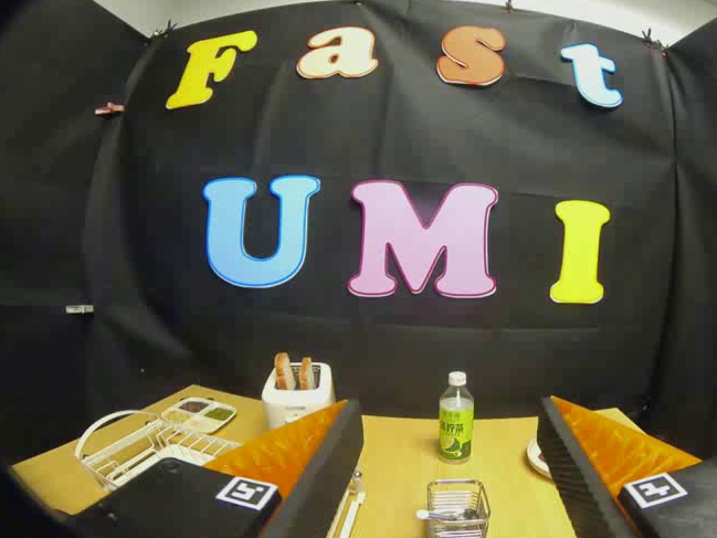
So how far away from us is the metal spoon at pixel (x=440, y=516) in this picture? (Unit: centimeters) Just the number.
37.3
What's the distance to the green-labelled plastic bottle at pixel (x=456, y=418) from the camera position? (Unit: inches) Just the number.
21.4
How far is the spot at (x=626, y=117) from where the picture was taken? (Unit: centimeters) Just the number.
74.3
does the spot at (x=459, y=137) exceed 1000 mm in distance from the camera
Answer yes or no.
no
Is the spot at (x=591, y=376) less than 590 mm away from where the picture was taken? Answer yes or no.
no
